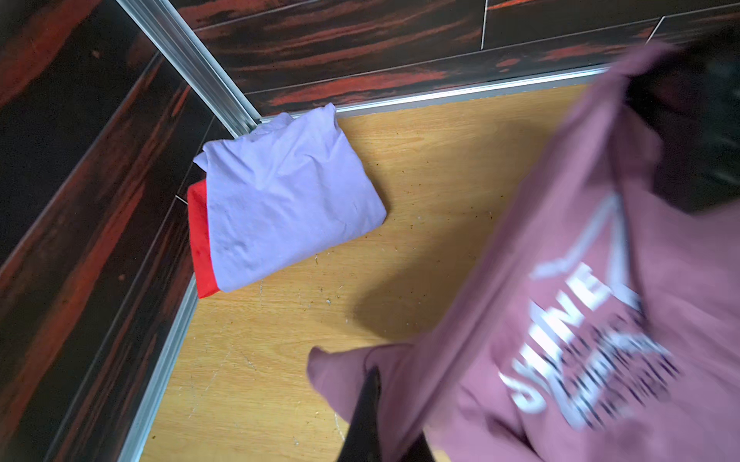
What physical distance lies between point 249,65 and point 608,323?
576 millimetres

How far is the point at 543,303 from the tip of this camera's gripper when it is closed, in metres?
0.202

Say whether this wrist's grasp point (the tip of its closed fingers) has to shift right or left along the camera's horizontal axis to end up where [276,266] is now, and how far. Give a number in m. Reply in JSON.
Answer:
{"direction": "left", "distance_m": 0.120}

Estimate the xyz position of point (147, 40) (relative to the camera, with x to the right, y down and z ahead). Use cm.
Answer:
(-32.6, -25.7, 36.8)

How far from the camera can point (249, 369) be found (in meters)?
0.302

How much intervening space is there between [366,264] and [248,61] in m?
0.381

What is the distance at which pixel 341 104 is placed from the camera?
479 millimetres

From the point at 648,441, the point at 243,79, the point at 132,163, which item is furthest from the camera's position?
the point at 243,79

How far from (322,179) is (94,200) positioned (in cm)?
27.5

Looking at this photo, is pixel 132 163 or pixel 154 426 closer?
pixel 154 426

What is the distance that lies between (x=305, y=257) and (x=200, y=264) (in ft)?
0.488

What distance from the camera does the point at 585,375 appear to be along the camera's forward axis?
0.719 feet

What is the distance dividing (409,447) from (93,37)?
50.4 cm

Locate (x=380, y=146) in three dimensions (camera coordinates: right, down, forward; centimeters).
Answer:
(0.8, -12.6, 40.4)

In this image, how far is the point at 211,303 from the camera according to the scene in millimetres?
357

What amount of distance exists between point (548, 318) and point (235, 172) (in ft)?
1.291

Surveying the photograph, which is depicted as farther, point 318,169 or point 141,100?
point 141,100

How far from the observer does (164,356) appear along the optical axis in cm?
35.1

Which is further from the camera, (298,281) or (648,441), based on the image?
(298,281)

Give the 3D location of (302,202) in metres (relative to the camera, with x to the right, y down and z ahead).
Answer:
(-0.090, -0.034, 0.316)

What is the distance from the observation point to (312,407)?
0.269 metres

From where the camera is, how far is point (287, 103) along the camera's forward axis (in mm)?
501

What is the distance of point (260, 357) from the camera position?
0.305m

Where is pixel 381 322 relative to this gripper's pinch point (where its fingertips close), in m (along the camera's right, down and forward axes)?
(0.006, 0.045, 0.195)

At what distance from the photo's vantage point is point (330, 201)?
12.45 inches

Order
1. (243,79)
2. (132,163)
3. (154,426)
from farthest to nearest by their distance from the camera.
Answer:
(243,79) → (132,163) → (154,426)

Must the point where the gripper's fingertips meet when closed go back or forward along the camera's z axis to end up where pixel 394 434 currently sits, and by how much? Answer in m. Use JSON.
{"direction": "back", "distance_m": 0.028}
